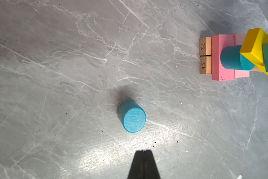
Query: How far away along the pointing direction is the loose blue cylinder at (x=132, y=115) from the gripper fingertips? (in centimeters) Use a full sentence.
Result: The forward offset of the loose blue cylinder at (x=132, y=115) from the gripper's fingertips along the gripper's axis is 8.0 centimeters.
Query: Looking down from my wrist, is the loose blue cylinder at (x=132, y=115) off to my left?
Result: yes
